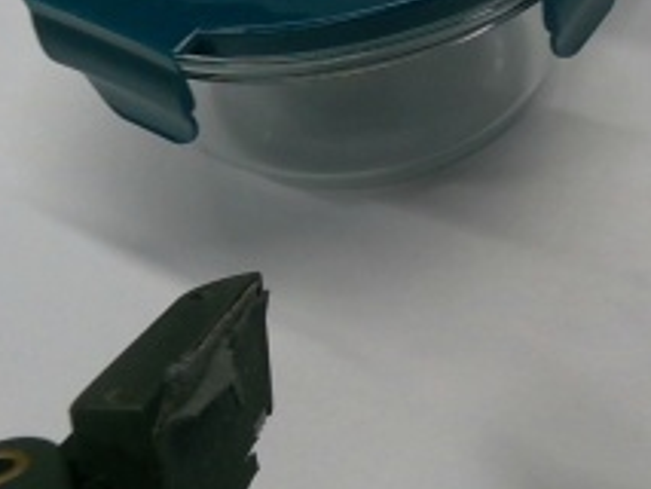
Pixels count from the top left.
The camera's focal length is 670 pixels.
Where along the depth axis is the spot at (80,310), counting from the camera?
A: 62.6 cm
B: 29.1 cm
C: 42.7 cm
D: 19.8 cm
D: 19.8 cm
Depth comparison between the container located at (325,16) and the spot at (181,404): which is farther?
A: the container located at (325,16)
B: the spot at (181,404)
A: the container located at (325,16)
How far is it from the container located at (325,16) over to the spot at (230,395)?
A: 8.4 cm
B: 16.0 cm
A: 8.4 cm
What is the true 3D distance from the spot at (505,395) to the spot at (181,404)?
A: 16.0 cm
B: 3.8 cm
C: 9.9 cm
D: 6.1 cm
C: 9.9 cm
